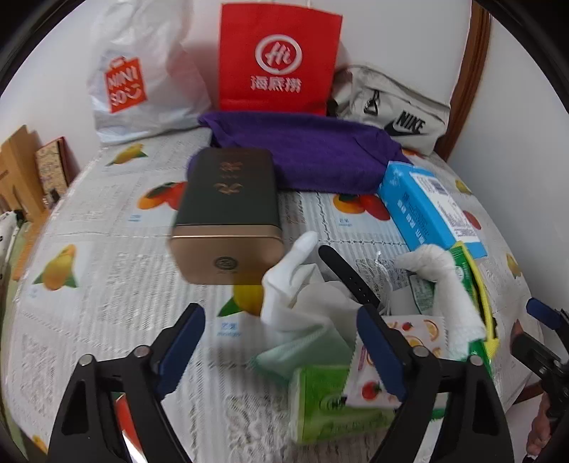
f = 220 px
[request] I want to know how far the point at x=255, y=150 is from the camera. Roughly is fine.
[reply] 8 inches
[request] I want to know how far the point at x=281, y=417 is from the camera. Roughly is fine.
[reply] 5 inches
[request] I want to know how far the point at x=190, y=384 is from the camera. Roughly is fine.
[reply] 5 inches
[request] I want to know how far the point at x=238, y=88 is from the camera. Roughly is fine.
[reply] 14 inches
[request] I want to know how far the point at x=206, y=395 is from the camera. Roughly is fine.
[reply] 5 inches
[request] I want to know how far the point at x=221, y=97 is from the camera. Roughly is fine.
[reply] 14 inches
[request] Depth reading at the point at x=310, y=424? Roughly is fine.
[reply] 4 inches
